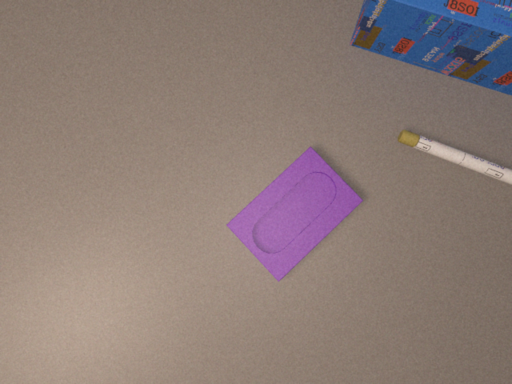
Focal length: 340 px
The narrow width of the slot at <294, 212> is 2.7 cm.
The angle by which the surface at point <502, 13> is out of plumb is 90°.
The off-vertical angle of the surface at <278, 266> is 90°.
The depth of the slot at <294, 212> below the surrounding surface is 0.3 cm.
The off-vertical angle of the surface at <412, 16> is 0°.
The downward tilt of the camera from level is 84°.
